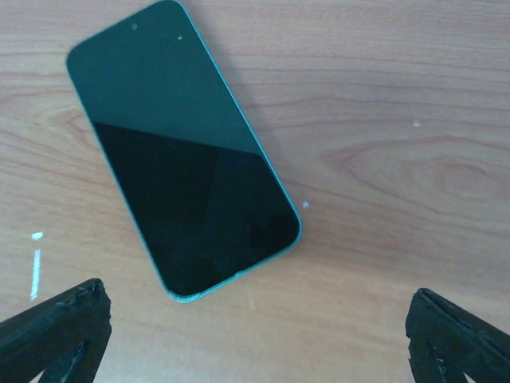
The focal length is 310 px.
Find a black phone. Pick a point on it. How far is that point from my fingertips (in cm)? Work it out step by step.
Where the fingertips would meet: at (259, 296), depth ≈ 9.6 cm
Black phone: at (205, 197), depth ≈ 15.1 cm
Ahead = object depth - fingertip depth = 15.1 - 9.6 = 5.5 cm
Right of the fingertips ≈ -2.5 cm
Down from the fingertips ≈ -2.9 cm
Straight-line distance = sqrt(ahead^2 + right^2 + down^2) = sqrt(5.5^2 + (-2.5)^2 + (-2.9)^2) = 6.7 cm
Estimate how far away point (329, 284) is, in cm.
14.6
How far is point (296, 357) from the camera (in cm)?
14.1
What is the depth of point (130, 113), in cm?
16.1
